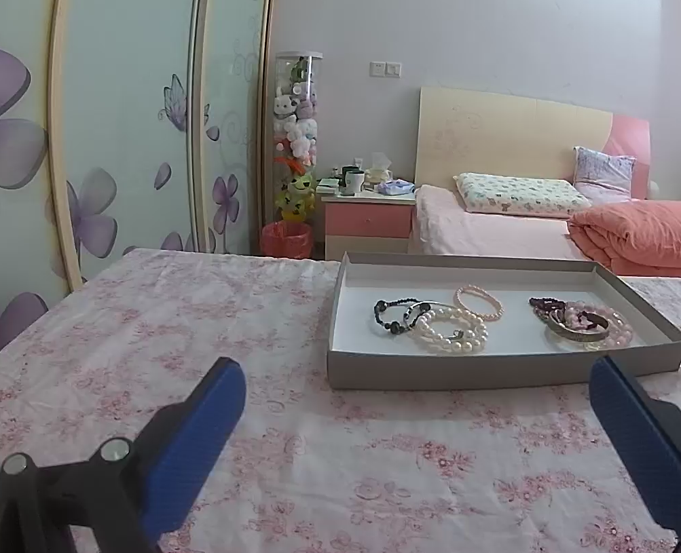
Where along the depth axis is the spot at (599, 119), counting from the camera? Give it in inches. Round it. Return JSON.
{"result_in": 76}
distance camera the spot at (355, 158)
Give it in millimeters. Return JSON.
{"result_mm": 2256}
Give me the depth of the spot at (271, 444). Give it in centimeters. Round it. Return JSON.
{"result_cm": 25}
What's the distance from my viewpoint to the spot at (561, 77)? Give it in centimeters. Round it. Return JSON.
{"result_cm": 193}
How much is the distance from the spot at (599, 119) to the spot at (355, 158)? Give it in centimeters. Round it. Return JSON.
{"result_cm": 145}
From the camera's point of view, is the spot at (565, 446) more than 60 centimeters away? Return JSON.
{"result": false}
